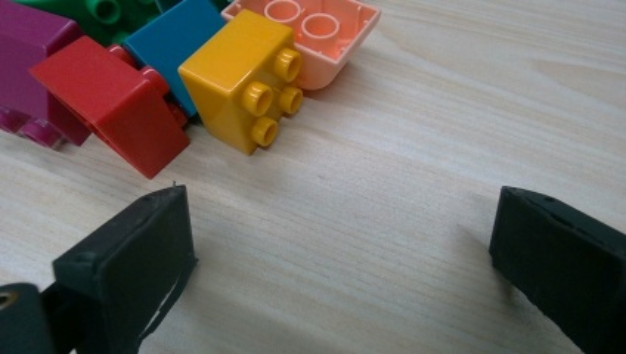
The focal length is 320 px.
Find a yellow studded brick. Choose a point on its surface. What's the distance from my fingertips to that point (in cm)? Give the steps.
Where the fingertips would meet: at (337, 195), depth ~ 11.2 cm
Yellow studded brick: at (244, 78), depth ~ 8.8 cm
Forward = object depth - fingertip depth = 8.8 - 11.2 = -2.4 cm
Right of the fingertips ~ -2.7 cm
Down from the fingertips ~ -3.3 cm
Total distance = sqrt(forward**2 + right**2 + down**2) = sqrt((-2.4)**2 + (-2.7)**2 + (-3.3)**2) = 4.9 cm
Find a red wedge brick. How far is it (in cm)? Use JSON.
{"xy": [111, 103], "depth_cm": 8.5}
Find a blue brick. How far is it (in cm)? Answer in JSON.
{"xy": [173, 34], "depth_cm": 10.2}
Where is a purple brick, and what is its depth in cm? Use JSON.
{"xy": [28, 50], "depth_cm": 9.7}
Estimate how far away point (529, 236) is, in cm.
7.0
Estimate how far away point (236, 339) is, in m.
0.09
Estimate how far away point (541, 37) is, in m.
0.14
